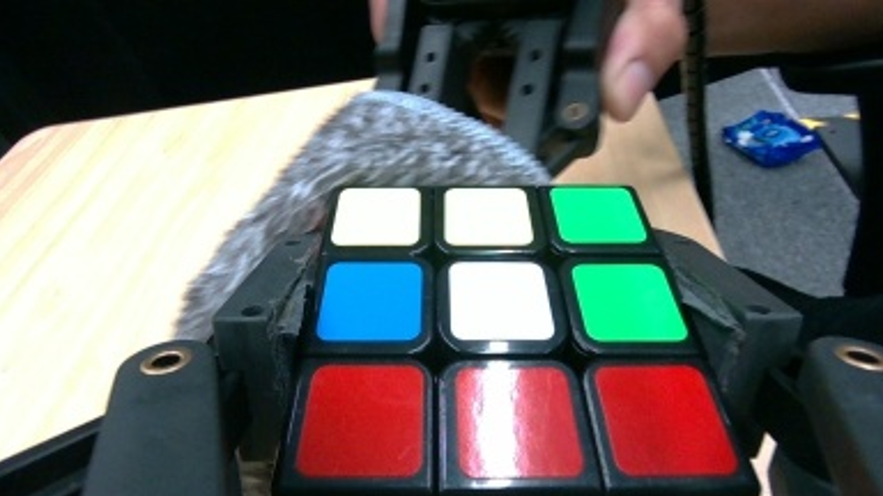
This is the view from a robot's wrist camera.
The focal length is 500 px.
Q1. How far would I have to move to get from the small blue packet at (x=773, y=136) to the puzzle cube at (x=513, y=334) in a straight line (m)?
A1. Around 1.502 meters.

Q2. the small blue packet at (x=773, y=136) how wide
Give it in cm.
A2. Something like 18.7 centimeters.

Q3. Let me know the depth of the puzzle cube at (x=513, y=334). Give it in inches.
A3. Around 3.1 inches.

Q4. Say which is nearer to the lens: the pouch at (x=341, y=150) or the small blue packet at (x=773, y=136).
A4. The pouch, it seems.

